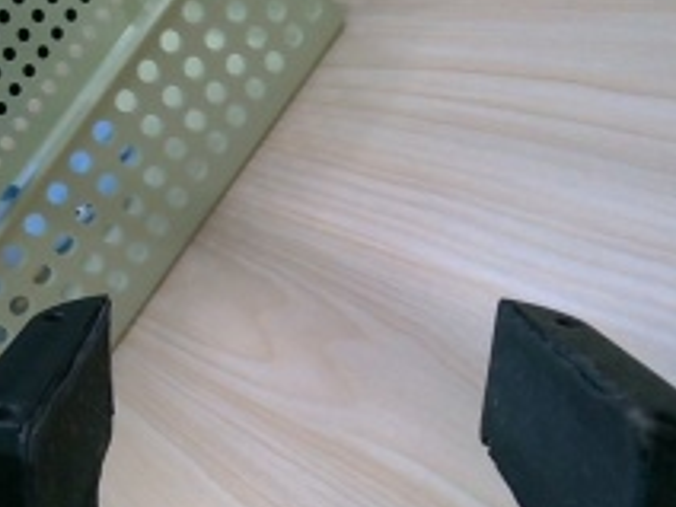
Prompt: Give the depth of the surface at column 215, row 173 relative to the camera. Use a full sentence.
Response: From the look of it, the surface at column 215, row 173 is 12.2 inches from the camera.

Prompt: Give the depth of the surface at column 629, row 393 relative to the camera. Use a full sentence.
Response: From the look of it, the surface at column 629, row 393 is 3.0 inches from the camera.

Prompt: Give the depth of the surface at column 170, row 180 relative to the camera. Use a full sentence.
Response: From the look of it, the surface at column 170, row 180 is 11.6 inches from the camera.

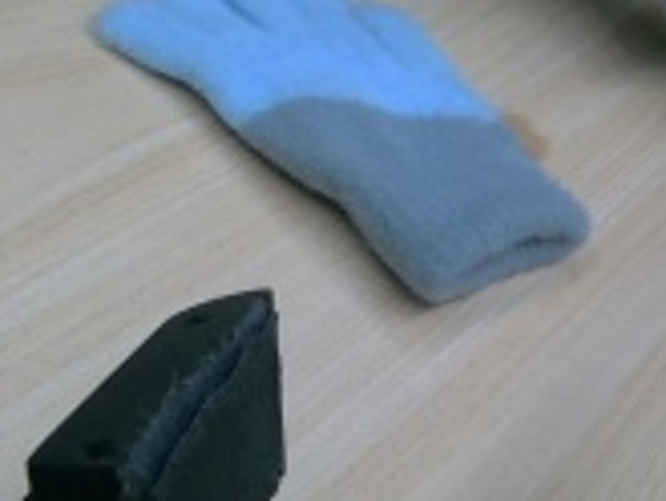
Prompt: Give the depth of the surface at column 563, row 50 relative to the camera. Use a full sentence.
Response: From the look of it, the surface at column 563, row 50 is 11.5 inches from the camera.

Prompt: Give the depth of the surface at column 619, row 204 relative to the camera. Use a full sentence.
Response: From the look of it, the surface at column 619, row 204 is 9.5 inches from the camera.

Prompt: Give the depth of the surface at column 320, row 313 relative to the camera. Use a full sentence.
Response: From the look of it, the surface at column 320, row 313 is 7.7 inches from the camera.

